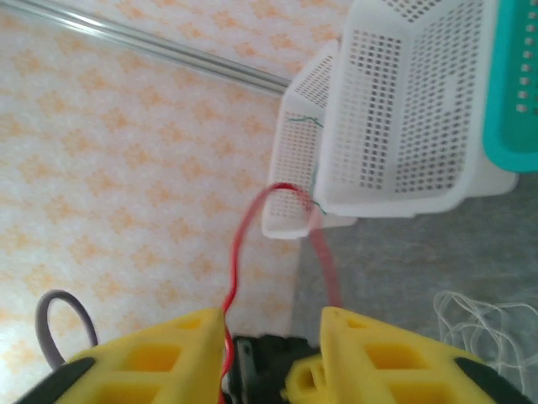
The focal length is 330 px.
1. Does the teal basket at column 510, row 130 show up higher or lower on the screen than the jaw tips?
higher
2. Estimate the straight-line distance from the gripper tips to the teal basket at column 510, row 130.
approx. 24.4 cm
